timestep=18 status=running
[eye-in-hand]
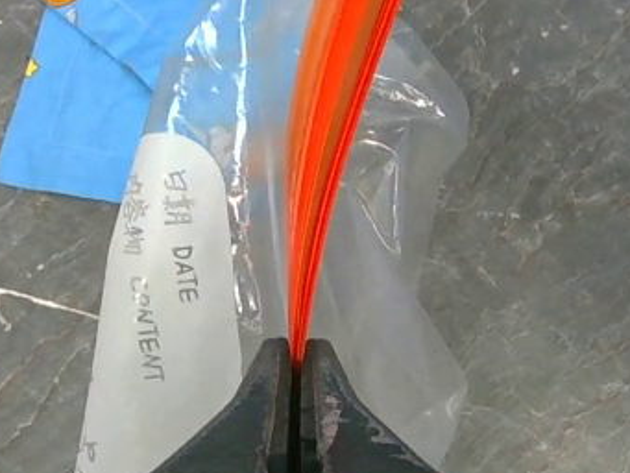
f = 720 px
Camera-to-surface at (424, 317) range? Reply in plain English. The distance from the camera to the surface at (424, 317) is 34.9cm.
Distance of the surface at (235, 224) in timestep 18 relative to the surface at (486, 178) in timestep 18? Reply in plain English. The surface at (486, 178) in timestep 18 and the surface at (235, 224) in timestep 18 are 20.8cm apart.
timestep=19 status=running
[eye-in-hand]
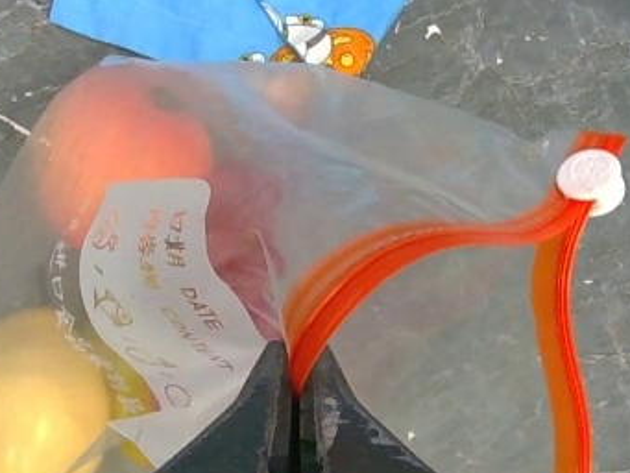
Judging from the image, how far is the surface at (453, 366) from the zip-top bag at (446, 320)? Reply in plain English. In the real scene, the surface at (453, 366) and the zip-top bag at (446, 320) are separated by 2.7cm, point to point.
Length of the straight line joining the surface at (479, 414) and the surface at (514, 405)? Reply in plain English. Measured point to point, the surface at (479, 414) and the surface at (514, 405) are 2.4cm apart.
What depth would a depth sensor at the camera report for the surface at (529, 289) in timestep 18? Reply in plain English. The surface at (529, 289) in timestep 18 has a depth from the camera of 34.8cm.
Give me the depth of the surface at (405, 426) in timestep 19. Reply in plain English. The picture puts the surface at (405, 426) in timestep 19 at a depth of 39.6cm.
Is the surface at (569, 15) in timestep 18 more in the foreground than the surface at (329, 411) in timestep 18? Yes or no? No
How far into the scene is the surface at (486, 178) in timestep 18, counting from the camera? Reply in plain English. The surface at (486, 178) in timestep 18 has a depth from the camera of 36.4cm.
